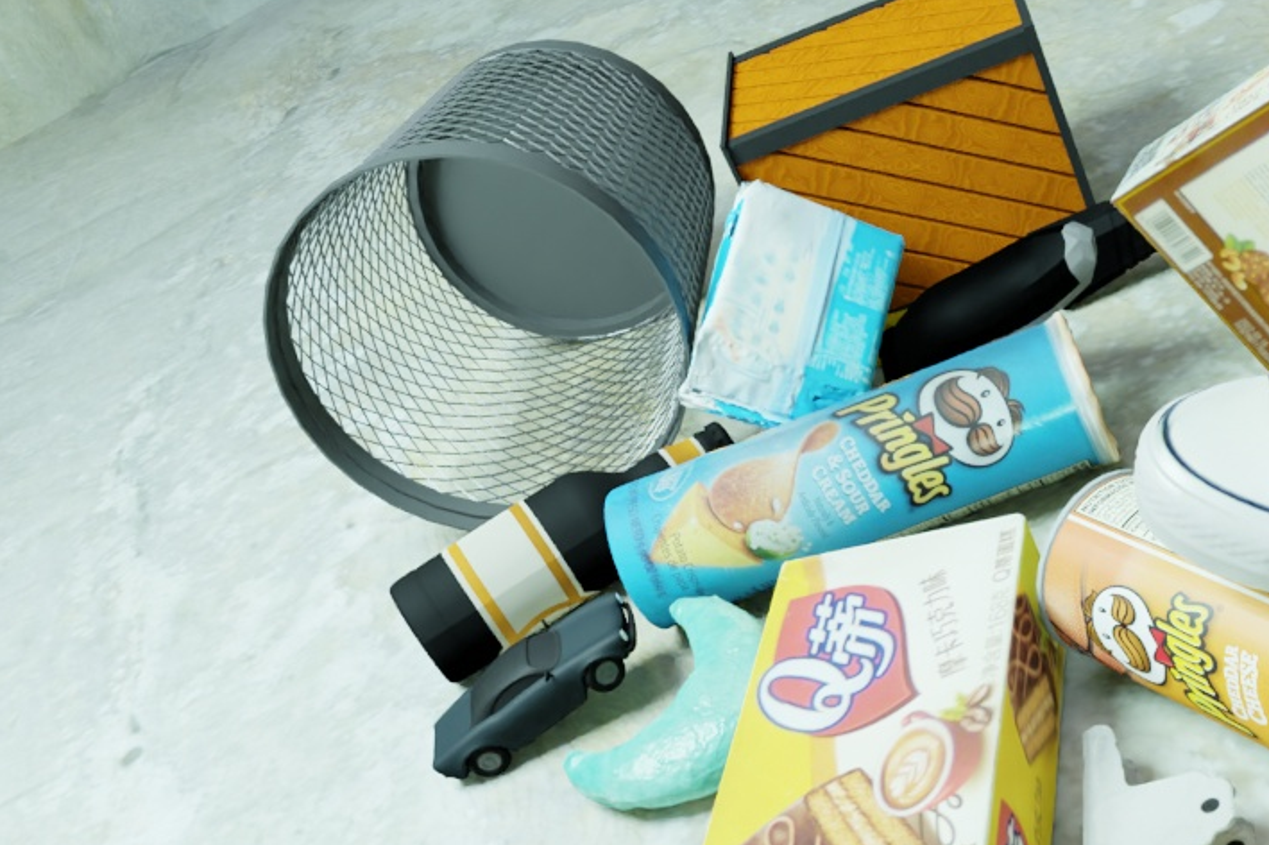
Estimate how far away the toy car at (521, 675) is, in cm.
74.2
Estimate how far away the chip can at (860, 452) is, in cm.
75.3
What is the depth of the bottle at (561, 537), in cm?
82.0
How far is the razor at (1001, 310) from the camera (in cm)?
79.0
